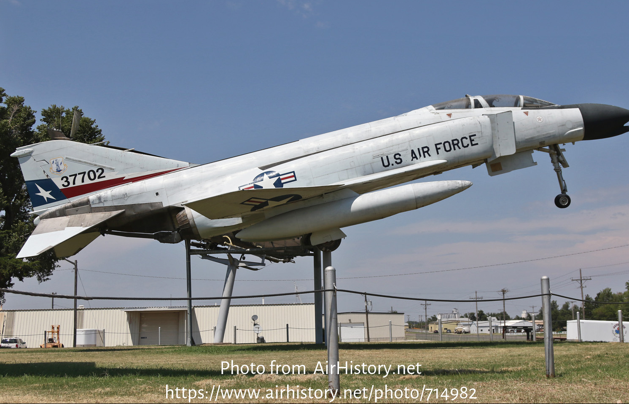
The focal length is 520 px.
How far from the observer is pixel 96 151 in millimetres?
15932

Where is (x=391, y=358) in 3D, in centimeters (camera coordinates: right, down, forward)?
(169, 342, 1137)

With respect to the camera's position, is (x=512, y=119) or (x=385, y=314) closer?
(x=512, y=119)

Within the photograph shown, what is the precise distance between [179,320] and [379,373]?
34.3 m

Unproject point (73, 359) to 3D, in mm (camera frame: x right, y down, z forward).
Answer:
(-5749, 3751, 12496)

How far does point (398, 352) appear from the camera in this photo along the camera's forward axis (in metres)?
13.4

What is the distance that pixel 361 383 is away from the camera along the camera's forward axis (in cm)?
693

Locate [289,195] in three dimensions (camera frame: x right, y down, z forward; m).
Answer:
(-0.69, -0.18, 14.40)

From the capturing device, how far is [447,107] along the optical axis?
15.9m

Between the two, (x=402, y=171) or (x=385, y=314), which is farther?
(x=385, y=314)

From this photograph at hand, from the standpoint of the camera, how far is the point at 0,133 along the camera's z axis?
28.0 metres

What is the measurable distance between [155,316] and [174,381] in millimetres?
35482

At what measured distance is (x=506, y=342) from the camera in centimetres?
1817

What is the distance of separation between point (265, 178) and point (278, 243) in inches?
226

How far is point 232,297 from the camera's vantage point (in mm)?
8136

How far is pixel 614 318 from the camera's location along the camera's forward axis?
255 ft

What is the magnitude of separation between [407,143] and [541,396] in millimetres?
9978

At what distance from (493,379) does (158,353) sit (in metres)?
10.9

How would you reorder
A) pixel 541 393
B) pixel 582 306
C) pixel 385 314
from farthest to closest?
pixel 582 306
pixel 385 314
pixel 541 393

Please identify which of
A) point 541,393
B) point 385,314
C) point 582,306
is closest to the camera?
point 541,393

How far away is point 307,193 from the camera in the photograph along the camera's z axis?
14541 millimetres

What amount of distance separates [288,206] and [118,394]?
361 inches
